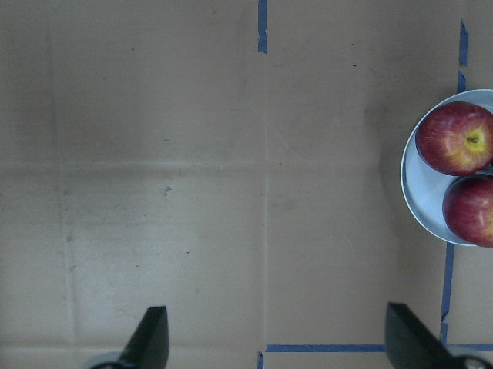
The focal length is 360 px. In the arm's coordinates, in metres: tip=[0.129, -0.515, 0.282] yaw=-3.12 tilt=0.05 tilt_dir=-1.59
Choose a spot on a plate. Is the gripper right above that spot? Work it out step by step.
Plate: pixel (425, 186)
Spot straight below the gripper: (259, 219)
Error right in the image: about 0.199 m
Error up in the image: about 0.037 m
Image right, in the arm's axes = (cos(yaw), sin(yaw)) = (cos(-3.12), sin(-3.12)) = (-1.000, -0.022)
Image up, in the arm's axes = (-sin(yaw), cos(yaw)) = (0.022, -1.000)
Move = error right * image right + error up * image up = 0.199 * (-1.000, -0.022) + 0.037 * (0.022, -1.000) = (-0.198, -0.041) m
New position = tip + move = (0.129, -0.515) + (-0.198, -0.041) = (-0.069, -0.556) m
Length of the move = sqrt((-0.198)^2 + (-0.041)^2) = 0.202 m
Lined up (within 0.02 m)? 0.202 >= 0.02, so no
